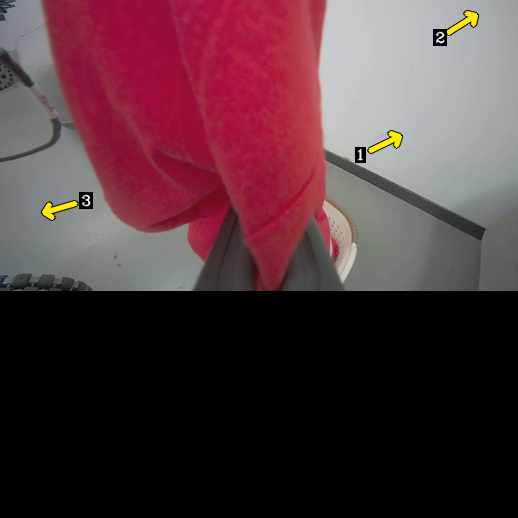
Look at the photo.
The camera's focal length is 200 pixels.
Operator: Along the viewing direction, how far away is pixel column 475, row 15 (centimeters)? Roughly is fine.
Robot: Roughly 30 cm.
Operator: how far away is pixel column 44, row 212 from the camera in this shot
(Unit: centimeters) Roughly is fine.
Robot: Around 55 cm.
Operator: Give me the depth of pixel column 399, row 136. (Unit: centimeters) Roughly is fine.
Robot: It's 49 cm away.
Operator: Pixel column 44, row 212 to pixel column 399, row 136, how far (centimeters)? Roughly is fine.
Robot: It's about 101 cm.
